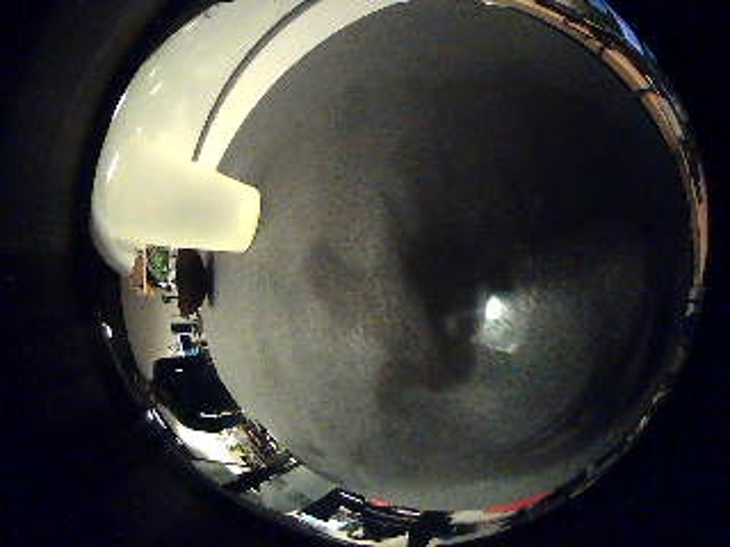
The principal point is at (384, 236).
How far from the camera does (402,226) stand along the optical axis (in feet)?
0.30

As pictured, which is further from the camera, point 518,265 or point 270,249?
point 270,249

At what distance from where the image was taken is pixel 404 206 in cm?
9.3

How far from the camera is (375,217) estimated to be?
9.8 cm

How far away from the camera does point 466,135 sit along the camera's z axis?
0.286 feet

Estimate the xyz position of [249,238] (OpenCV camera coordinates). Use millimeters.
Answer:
(-151, 8, 143)

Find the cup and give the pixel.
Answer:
(195,210)

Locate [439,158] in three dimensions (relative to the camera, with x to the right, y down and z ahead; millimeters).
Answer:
(24, -40, 91)

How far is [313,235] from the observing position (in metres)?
0.12

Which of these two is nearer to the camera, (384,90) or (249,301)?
(384,90)

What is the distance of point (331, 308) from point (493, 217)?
0.10m

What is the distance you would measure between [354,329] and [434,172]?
0.325 feet

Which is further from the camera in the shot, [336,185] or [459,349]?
[336,185]

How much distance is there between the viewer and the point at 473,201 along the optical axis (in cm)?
7.9

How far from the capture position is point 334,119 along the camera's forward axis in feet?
0.46

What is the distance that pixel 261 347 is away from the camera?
0.409 ft

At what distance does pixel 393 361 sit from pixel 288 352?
0.10 metres

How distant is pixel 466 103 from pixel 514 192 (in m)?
0.07
